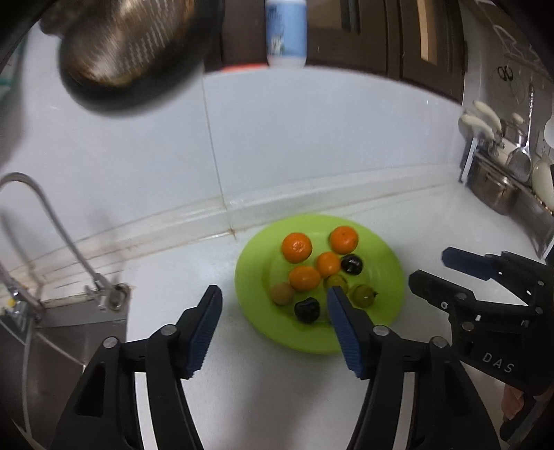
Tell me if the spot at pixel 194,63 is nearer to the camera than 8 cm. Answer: No.
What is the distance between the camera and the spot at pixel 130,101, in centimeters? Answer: The camera is 17.2 cm from the spot at pixel 130,101.
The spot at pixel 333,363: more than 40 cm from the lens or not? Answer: No.
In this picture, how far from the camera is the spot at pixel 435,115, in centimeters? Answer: Its depth is about 32.6 cm.
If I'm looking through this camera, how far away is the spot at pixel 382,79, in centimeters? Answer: Its depth is about 25.5 cm.
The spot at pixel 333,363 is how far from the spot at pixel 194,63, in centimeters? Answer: ~36.7 cm
